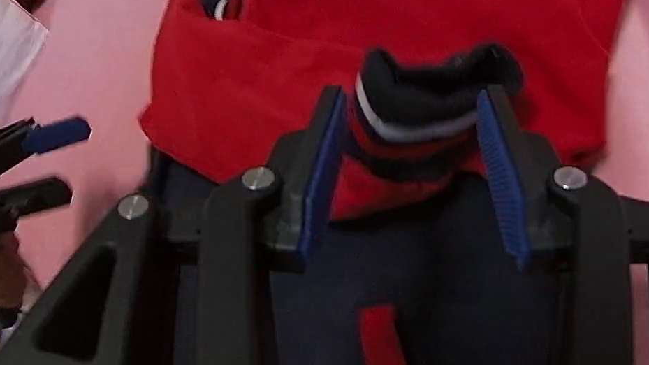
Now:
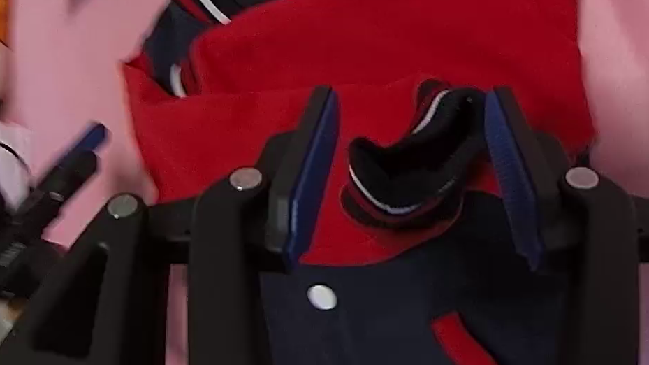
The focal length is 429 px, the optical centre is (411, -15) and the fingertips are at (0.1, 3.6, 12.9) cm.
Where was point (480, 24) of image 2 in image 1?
[523, 19]
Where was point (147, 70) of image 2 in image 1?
out of view
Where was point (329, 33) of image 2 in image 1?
[382, 0]
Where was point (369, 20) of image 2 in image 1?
out of view
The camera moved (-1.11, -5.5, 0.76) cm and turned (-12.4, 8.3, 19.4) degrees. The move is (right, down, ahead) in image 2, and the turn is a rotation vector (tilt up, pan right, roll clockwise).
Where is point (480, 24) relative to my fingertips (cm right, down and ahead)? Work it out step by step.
In image 1: (523, 19)
Lens distortion: small
Without the rotation = (523, 19) rotated by (12.4, -8.3, -19.4) degrees = (450, -101)
Disparity in y = -101 - 24 = -125 px
Pixels from centre = -101 - (-15) = -86 px
Depth = (focal length * move down - pixels from centre * move ahead) / disparity = (429 * (-5.5) - (-86) * 0.76) / (-125) = (-2359.5 - (-65.36)) / (-125) = -2294.14 / (-125) = 18.4 cm
Right of the camera = (x - centre x) * depth / focal length = (480 - 411) * 18.4 / 429 = 3.0 cm
Down from the camera = (y - centre y) * depth / focal length = (24 - (-15)) * 18.4 / 429 = 1.7 cm
Offset = (right, down, depth) - fingertips = (3.0, 1.7, 18.4) - (0.1, 3.6, 12.9) = (2.9, -1.9, 5.5) cm
Between the fingers? no
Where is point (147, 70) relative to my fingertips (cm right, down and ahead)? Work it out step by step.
In image 1: out of view, so can't triangulate
Depth ≈ 28.9 cm
Right of the camera ≈ -21.0 cm
Down from the camera ≈ 6.7 cm
Offset = (right, down, depth) - fingertips = (-21.0, 6.7, 28.9) - (0.1, 3.6, 12.9) = (-21.1, 3.1, 16.0) cm
Between the fingers? no
